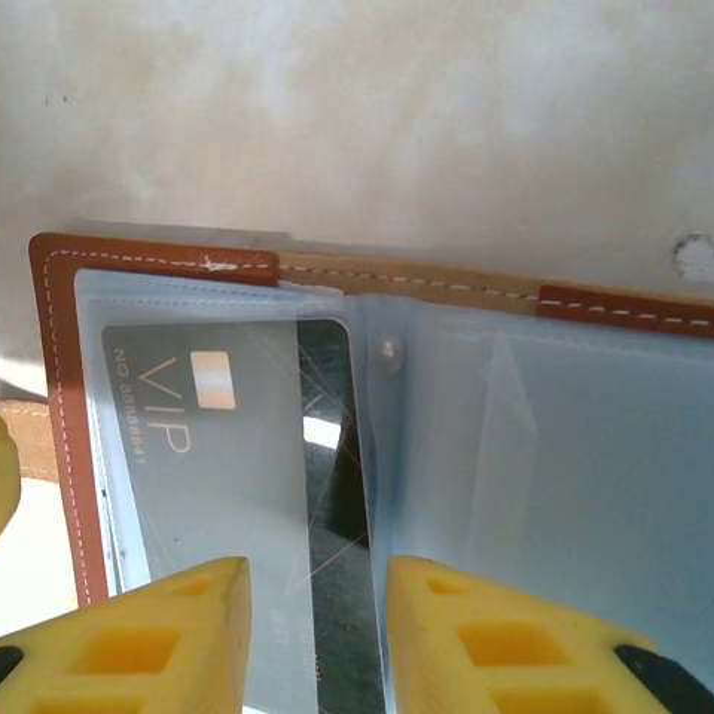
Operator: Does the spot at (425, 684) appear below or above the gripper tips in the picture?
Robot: Below
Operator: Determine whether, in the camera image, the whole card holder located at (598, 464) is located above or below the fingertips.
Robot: Above
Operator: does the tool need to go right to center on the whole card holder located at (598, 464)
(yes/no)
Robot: Yes
